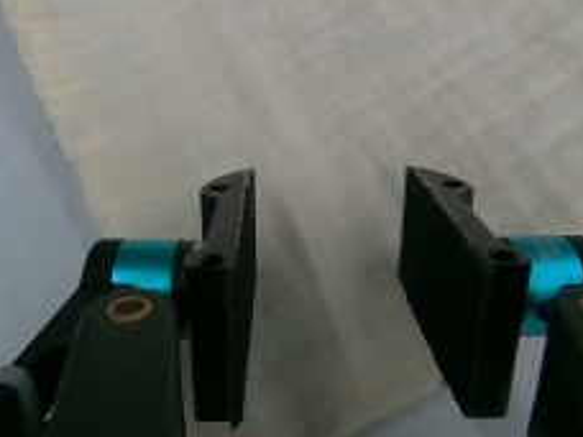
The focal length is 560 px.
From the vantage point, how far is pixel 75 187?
0.407 feet

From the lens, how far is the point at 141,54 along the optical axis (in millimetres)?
138

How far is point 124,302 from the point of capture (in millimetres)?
69

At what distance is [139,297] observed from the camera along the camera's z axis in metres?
0.069

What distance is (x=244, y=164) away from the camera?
0.403 feet

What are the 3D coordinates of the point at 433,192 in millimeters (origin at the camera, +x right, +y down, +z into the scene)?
(21, -4, 83)

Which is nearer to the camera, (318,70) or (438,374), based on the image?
(438,374)

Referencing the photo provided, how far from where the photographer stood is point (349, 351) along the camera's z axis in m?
0.105

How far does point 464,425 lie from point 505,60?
81mm

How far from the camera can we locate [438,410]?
10.0cm

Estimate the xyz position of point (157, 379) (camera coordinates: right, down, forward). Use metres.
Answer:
(-0.014, 0.016, 0.056)

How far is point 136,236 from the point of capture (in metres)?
0.116

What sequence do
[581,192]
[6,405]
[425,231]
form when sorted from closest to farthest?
[6,405] → [425,231] → [581,192]

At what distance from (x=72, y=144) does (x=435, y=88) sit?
0.280 ft

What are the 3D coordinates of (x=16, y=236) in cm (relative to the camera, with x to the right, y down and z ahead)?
(-6.1, 0.4, 12.0)

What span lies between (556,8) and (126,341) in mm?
126

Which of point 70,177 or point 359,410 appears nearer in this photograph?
point 359,410

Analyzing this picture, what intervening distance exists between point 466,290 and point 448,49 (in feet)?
0.260

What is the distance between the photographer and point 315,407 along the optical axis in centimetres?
10.2

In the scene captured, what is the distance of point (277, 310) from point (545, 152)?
0.066 m

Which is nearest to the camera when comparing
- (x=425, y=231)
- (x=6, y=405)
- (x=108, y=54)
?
(x=6, y=405)

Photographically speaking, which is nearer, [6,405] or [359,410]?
[6,405]

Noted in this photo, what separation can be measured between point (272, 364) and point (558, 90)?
3.40 inches
